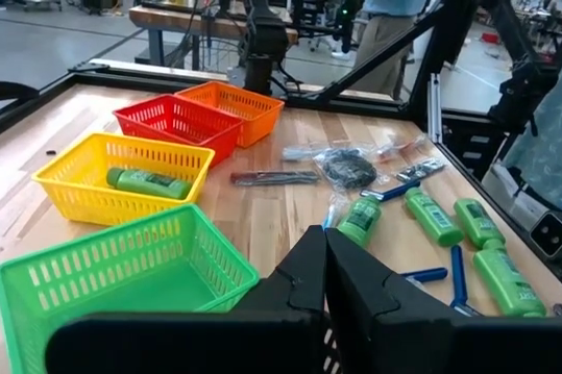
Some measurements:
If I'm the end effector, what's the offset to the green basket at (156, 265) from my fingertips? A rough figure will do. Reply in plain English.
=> The arm brings its fingertips to the green basket by translating the gripper 138 millimeters to the left, 119 millimeters down and 178 millimeters forward.
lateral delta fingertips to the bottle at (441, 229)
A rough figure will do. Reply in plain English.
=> To line the gripper up with the bottle at (441, 229), it needs to move 172 millimeters to the right.
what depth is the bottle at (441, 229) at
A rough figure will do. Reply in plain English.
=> From the lens, the bottle at (441, 229) is about 412 millimeters away.
